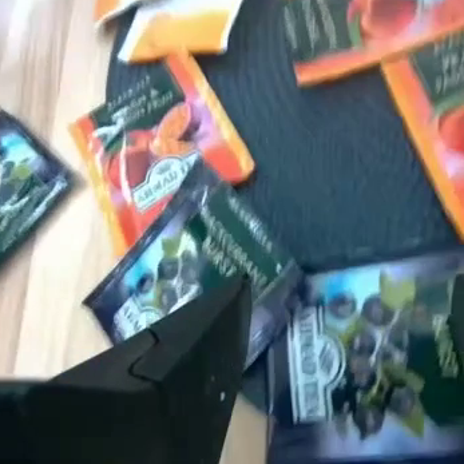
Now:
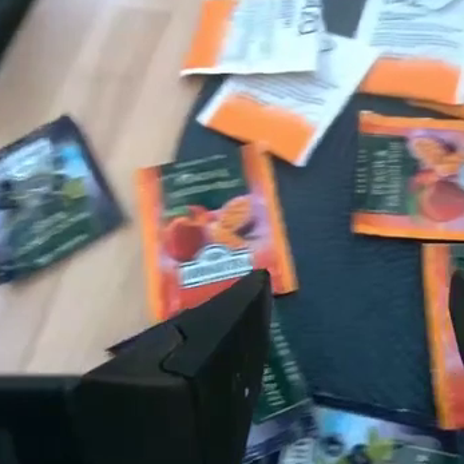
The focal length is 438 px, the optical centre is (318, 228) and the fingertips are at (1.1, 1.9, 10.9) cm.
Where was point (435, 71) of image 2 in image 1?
out of view
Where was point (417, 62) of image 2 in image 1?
out of view
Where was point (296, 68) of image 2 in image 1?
out of view
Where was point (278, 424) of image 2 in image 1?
[268, 310]
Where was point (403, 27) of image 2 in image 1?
out of view
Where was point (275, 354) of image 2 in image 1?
[247, 238]
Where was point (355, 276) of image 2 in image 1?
[315, 130]
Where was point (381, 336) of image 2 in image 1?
[366, 178]
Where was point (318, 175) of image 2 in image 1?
[246, 52]
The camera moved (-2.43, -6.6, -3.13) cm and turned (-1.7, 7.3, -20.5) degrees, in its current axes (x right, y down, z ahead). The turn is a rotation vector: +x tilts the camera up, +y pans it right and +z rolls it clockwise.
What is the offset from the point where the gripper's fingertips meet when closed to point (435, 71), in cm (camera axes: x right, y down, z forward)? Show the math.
In image 1: out of view, so can't triangulate
Depth ≈ 22.9 cm
Right of the camera = (x − centre x) × depth / focal length = (435 − 318) × 22.9 / 438 = 6.1 cm
Down from the camera = (y − centre y) × depth / focal length = (71 − 228) × 22.9 / 438 = -8.2 cm
Offset = (right, down, depth) − fingertips = (6.1, -8.2, 22.9) − (1.1, 1.9, 10.9) = (5.0, -10.1, 12.0) cm
If I closed now, would that point be between the fingertips? no
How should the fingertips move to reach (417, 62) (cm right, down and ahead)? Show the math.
In image 1: out of view, so can't triangulate
Depth ≈ 23.2 cm
Right of the camera = (x − centre x) × depth / focal length = (417 − 318) × 23.2 / 438 = 5.2 cm
Down from the camera = (y − centre y) × depth / focal length = (62 − 228) × 23.2 / 438 = -8.8 cm
Offset = (right, down, depth) − fingertips = (5.2, -8.8, 23.2) − (1.1, 1.9, 10.9) = (4.1, -10.7, 12.3) cm
If I closed now, would that point be between the fingertips? no
